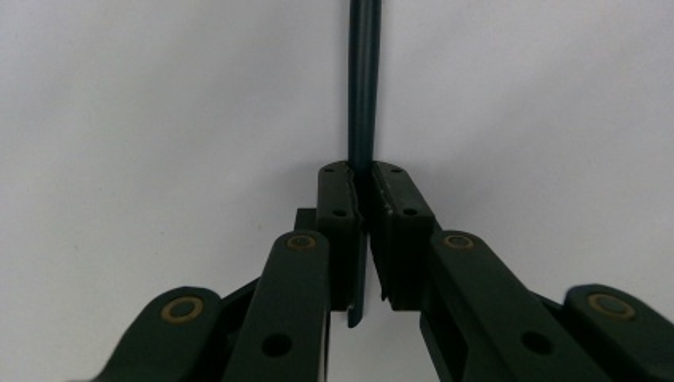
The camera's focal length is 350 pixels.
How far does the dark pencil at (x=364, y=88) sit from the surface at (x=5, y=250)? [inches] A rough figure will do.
Looks like 5 inches.
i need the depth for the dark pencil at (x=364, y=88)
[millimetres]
Somewhere near 94 millimetres.
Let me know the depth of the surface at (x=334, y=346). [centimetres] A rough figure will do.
13 centimetres, roughly.
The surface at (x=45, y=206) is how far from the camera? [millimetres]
It's roughly 113 millimetres from the lens.
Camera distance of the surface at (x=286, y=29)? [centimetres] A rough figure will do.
Estimated at 9 centimetres.
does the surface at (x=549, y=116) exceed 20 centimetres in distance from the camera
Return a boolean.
false
